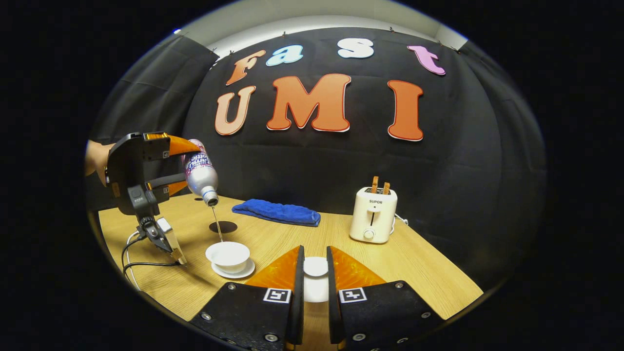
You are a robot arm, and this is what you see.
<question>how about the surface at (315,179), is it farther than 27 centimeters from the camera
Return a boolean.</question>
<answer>True</answer>
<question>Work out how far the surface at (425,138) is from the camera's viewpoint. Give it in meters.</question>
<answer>Somewhere near 0.471 meters.</answer>
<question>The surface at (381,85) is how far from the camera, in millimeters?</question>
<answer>About 490 millimeters from the camera.</answer>
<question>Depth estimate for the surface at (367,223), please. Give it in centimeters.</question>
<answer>Close to 40.2 centimeters.</answer>
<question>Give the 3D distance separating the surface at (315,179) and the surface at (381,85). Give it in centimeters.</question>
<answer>My estimate is 55.4 centimeters.</answer>
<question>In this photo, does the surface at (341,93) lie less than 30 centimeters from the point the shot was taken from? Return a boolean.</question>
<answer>False</answer>
